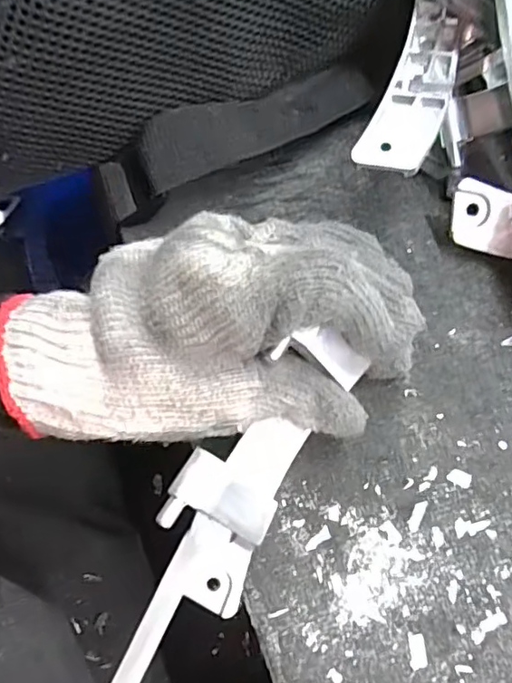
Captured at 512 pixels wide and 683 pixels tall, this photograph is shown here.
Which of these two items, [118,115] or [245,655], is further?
[245,655]

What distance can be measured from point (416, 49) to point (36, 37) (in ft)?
0.530

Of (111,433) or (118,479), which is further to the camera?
(118,479)

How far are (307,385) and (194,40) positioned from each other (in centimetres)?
16.8

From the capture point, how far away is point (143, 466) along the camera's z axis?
1.316 ft

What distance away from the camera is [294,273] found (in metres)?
0.208

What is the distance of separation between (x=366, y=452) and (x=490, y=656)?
103 mm

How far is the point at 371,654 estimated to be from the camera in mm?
224

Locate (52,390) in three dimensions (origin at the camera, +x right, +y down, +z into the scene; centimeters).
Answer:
(-7.5, 2.0, 22.6)

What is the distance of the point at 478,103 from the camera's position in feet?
0.941

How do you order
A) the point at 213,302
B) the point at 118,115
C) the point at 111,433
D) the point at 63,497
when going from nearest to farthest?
the point at 213,302, the point at 111,433, the point at 118,115, the point at 63,497

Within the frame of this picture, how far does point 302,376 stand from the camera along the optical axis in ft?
0.763

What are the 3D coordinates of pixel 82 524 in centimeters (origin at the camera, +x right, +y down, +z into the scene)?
(-11.3, 12.2, 38.3)

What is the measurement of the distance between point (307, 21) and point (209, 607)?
0.896ft

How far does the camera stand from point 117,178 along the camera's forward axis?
0.333 metres

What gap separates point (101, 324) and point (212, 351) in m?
0.039

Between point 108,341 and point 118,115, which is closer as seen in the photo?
point 108,341

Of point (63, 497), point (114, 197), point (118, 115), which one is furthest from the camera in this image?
point (63, 497)

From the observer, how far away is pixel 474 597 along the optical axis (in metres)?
0.230

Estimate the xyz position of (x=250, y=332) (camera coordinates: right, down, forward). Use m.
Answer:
(-0.001, -0.002, 0.213)

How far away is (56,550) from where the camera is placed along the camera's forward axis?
370 mm

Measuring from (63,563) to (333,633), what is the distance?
0.207m

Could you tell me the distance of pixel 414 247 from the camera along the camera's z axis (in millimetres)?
299
